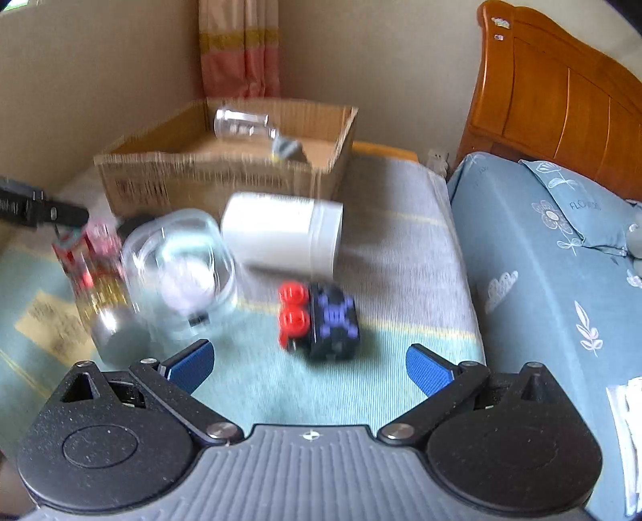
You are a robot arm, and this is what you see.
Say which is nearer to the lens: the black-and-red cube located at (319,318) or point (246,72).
the black-and-red cube located at (319,318)
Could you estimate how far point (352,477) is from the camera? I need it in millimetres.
44 millimetres
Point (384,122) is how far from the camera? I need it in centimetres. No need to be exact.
103 centimetres
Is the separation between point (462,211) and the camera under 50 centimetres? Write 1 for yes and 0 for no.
0
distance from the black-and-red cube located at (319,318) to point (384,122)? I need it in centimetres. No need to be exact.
108 centimetres
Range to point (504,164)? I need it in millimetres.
774 millimetres
